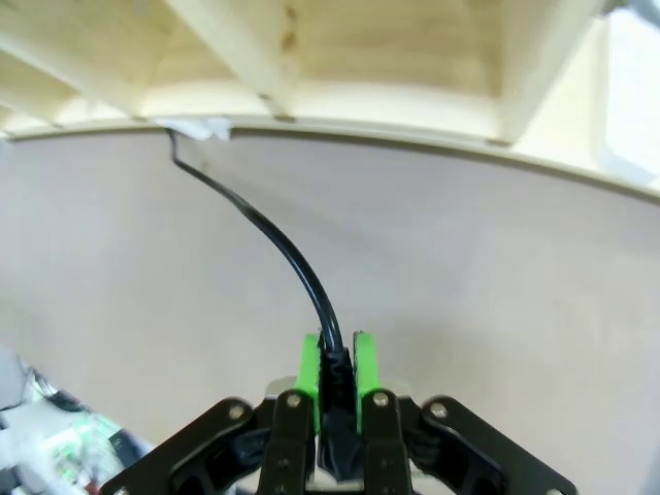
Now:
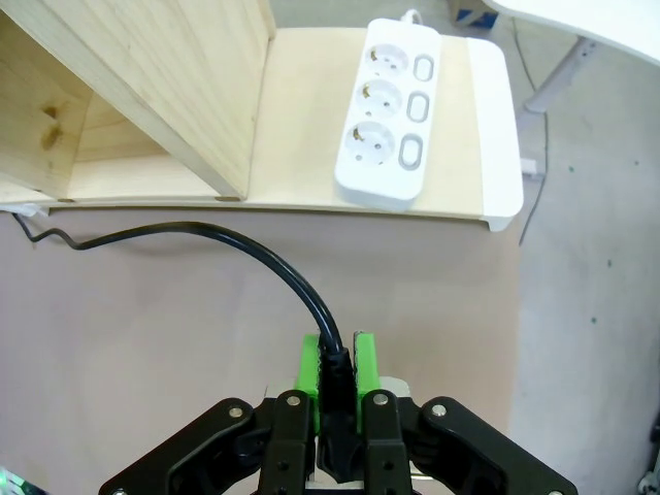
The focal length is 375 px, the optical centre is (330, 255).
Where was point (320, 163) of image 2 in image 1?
[576, 127]
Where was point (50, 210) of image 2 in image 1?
[232, 133]
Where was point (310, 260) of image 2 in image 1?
[546, 220]
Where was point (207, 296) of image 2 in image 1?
[440, 244]
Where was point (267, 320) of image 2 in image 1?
[501, 275]
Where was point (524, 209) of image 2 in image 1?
hidden
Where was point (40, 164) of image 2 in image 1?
[276, 66]
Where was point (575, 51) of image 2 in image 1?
out of view
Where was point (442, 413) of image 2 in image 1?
on the gripper
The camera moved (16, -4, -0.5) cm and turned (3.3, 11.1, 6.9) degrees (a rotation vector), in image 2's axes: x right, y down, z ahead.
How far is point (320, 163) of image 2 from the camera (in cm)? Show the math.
Same point in image 1: (576, 127)
Lens distortion: too large to triangulate
Depth ≈ 32.2 cm
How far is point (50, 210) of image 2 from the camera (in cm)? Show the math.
Same point in image 1: (232, 133)
Lens distortion: too large to triangulate
Depth ≈ 38.9 cm
